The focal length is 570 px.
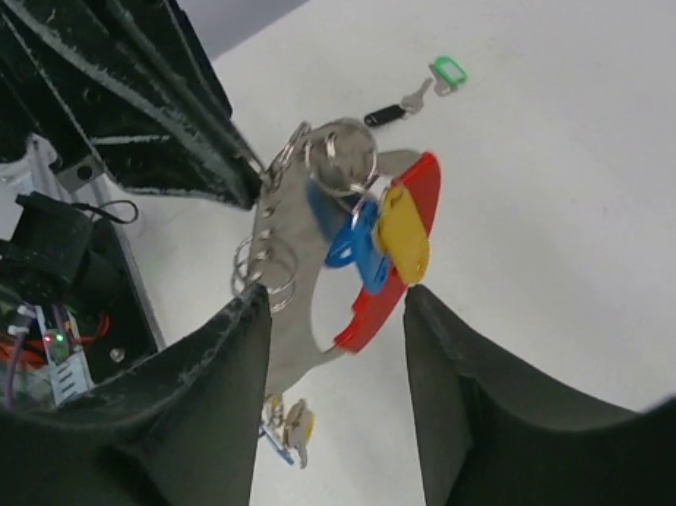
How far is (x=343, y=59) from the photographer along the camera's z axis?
2.243 feet

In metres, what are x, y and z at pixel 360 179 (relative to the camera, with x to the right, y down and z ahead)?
(0.007, -0.024, 0.185)

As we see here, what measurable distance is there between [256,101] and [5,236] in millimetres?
328

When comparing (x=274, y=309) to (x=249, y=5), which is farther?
(x=249, y=5)

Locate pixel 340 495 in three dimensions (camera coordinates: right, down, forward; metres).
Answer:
(0.002, 0.190, 0.456)

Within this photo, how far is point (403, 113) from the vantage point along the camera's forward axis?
61.4 centimetres

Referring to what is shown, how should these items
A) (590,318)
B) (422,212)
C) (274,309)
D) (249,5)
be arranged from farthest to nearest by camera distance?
(249,5) → (590,318) → (422,212) → (274,309)

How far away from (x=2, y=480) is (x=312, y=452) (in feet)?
1.53

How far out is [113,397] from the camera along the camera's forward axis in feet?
0.25

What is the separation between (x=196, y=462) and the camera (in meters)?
0.07

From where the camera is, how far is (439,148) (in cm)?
58.2

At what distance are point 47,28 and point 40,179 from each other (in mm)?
611

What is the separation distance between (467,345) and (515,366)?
0.034 ft

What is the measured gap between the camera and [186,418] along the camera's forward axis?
0.226 ft

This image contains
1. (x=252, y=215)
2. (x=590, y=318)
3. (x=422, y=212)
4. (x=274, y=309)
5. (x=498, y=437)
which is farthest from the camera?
(x=252, y=215)

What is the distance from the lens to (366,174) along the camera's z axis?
7.30 inches

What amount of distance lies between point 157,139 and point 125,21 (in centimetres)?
4.1

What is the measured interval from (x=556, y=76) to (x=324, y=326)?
353 mm

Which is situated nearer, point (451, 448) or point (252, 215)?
point (451, 448)

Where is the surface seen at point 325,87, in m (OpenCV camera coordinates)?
(-0.015, -0.198, 0.670)

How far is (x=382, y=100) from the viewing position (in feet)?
2.08

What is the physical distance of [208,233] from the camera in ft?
2.02

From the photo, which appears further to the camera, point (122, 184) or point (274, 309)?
point (122, 184)
